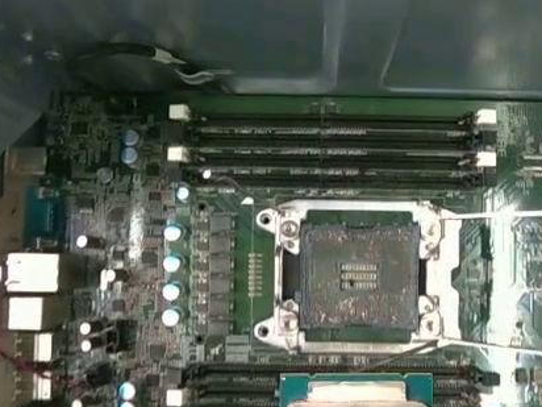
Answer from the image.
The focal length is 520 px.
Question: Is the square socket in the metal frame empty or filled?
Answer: The socket is empty, with no processor sitting in it.

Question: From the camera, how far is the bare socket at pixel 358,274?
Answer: 0.255 m.

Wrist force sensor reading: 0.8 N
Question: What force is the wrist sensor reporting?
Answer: 0.8 N

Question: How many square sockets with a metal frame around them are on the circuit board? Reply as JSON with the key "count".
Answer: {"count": 1}

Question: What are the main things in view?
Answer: Circuit board, processor socket, memory slots, capacitors, ports, processor chip, metal case wall

